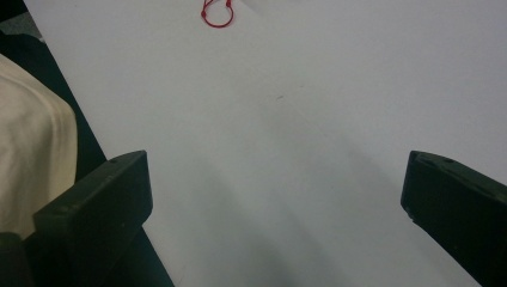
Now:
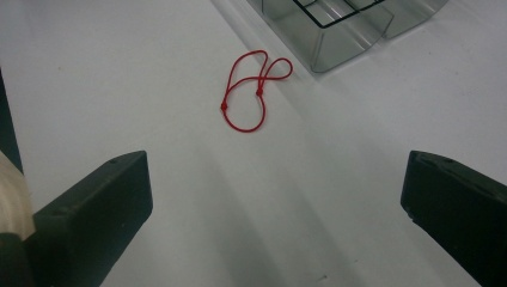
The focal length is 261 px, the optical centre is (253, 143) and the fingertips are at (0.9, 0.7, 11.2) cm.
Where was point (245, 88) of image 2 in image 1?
[217, 3]
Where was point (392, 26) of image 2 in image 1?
out of view
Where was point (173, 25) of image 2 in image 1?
out of view
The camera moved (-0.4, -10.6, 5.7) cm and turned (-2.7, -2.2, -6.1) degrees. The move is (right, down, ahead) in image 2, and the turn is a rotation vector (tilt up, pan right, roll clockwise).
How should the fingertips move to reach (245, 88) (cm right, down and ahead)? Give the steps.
Match in image 1: (217, 3)
Lens distortion: small
Without the rotation = (217, 3) rotated by (2.7, 2.2, 6.1) degrees = (242, -15)
Disparity in y = -15 − 88 = -103 px
Pixels from centre = -15 − 143 = -158 px
Depth = (focal length × move down − pixels from centre × move ahead) / disparity = (261 × (-10.6) − (-158) × 5.7) / (-103) = (-2766.6 − (-900.6)) / (-103) = -1866 / (-103) = 18.1 cm
Right of the camera = (x − centre x) × depth / focal length = (245 − 253) × 18.1 / 261 = -0.6 cm
Down from the camera = (y − centre y) × depth / focal length = (88 − 143) × 18.1 / 261 = -3.8 cm
Offset = (right, down, depth) − fingertips = (-0.6, -3.8, 18.1) − (0.9, 0.7, 11.2) = (-1.5, -4.5, 6.9) cm
Is that point where the fingertips would close? no
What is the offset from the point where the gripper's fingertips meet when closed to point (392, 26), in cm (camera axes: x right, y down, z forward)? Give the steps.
Match in image 1: out of view, so can't triangulate
Estimated depth ≈ 17.7 cm
Right of the camera ≈ 9.6 cm
Down from the camera ≈ -8.0 cm
Offset = (right, down, depth) − fingertips = (9.6, -8.0, 17.7) − (0.9, 0.7, 11.2) = (8.7, -8.7, 6.5) cm
Is that point where the fingertips would close? no
